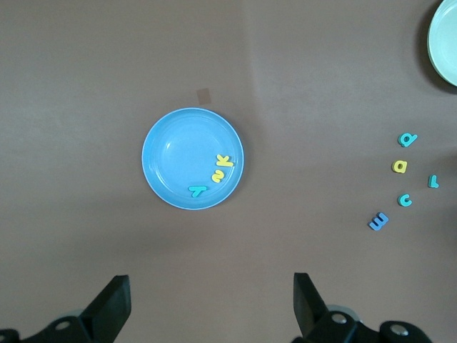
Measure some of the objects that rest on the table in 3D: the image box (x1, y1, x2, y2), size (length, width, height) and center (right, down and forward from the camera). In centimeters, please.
- blue plate: [142, 108, 244, 210], [19.4, 19.2, 1.9], [-6.9, -2.4, 55.1] cm

